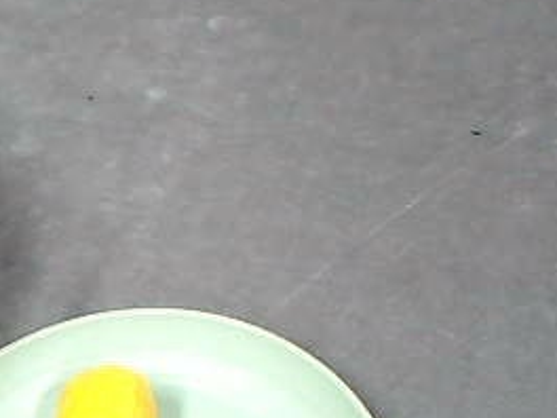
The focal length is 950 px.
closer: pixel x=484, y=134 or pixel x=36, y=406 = pixel x=36, y=406
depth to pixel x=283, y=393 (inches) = 15.7
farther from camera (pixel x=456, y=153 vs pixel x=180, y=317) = pixel x=456, y=153
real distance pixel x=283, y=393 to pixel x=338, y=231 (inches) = 4.7
